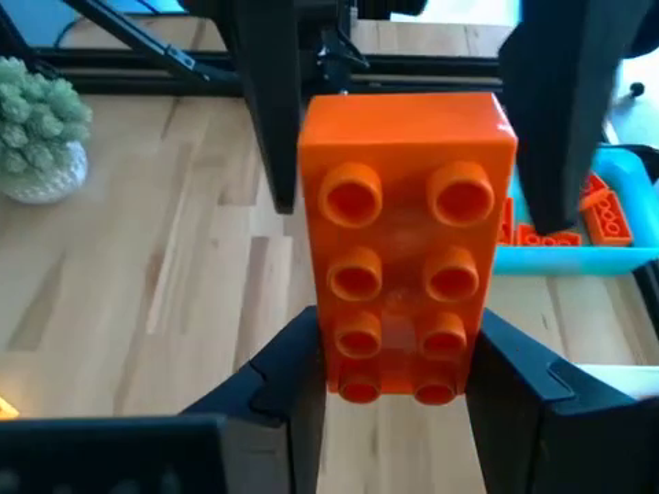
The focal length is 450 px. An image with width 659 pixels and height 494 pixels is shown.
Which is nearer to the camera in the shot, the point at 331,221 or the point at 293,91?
the point at 331,221

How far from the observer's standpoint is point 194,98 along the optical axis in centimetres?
60.0

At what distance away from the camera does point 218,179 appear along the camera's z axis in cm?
52.7

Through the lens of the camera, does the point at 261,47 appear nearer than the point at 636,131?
Yes

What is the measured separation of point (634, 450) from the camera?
0.04 m

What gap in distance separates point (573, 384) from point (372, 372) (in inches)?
1.58

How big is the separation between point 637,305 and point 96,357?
0.53 m

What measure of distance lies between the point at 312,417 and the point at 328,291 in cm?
2.5

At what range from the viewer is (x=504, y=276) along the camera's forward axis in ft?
1.50

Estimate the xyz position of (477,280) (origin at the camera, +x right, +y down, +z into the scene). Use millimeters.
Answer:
(25, 6, 74)

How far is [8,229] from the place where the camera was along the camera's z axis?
49.0 centimetres

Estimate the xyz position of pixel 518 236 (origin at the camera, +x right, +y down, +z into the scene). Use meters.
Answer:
(0.199, -0.011, 0.462)

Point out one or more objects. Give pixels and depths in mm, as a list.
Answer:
- orange studded block (405, 235): 73 mm

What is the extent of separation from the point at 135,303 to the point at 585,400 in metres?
0.45

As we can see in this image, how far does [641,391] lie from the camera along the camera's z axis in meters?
0.35

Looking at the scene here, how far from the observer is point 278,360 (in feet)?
0.25

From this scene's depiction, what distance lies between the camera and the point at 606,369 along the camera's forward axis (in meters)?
0.36

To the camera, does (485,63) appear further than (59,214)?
Yes
